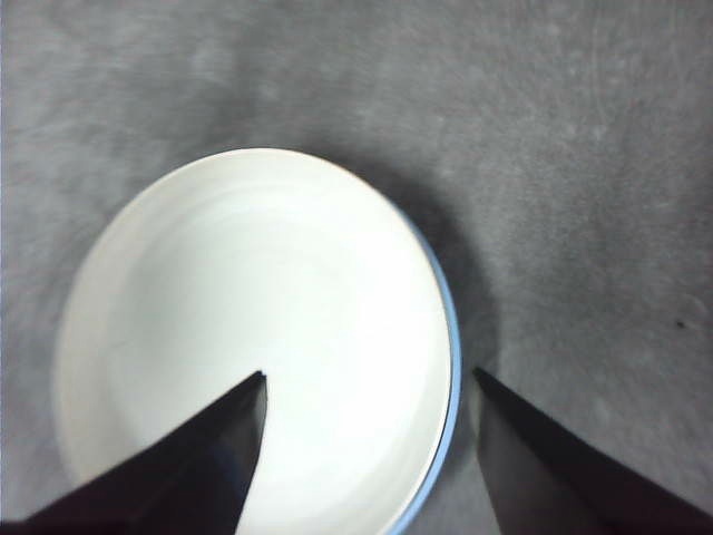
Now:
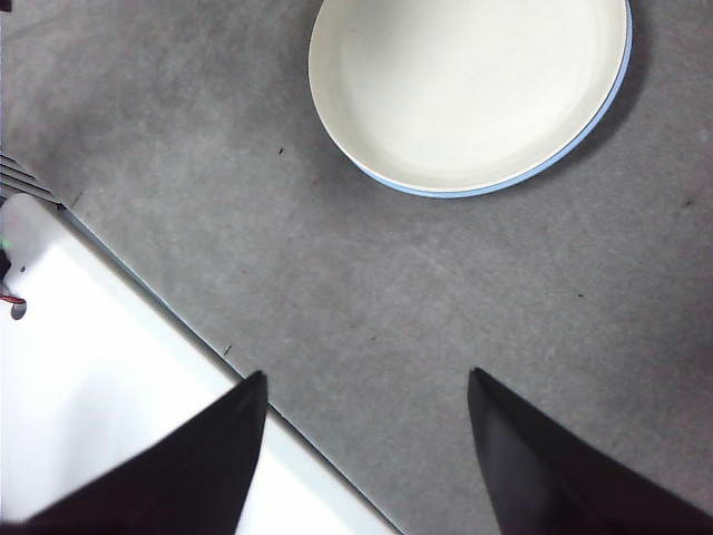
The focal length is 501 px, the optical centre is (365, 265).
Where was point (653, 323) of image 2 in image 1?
out of view
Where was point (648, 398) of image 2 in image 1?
out of view
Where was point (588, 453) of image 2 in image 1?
on the gripper
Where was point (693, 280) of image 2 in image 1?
out of view
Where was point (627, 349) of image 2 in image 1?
out of view
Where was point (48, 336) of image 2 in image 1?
out of view
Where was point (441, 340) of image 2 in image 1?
out of view
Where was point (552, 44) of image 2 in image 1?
[365, 312]
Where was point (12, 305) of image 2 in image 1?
out of view
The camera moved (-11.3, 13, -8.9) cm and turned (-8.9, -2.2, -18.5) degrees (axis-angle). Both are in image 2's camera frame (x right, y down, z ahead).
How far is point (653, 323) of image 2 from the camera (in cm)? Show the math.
Same point in image 1: out of view, so can't triangulate
Depth by eye ≈ 28.0 cm
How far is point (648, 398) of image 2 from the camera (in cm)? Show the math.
Same point in image 1: out of view, so can't triangulate
Depth by eye ≈ 27.4 cm
